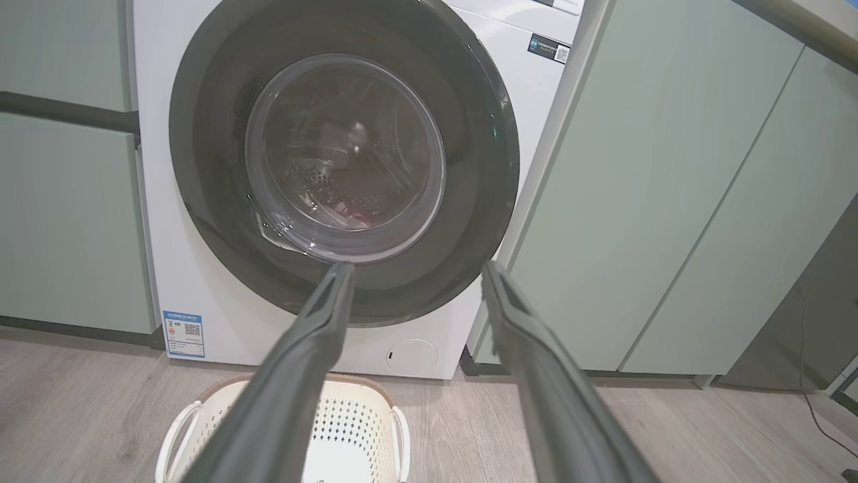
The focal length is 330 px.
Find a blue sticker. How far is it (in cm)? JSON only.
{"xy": [183, 324], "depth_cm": 61.0}
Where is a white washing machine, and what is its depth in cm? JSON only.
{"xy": [338, 146], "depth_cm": 53.7}
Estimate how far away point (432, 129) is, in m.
0.516
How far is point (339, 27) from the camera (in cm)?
42.1
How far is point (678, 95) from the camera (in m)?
0.549
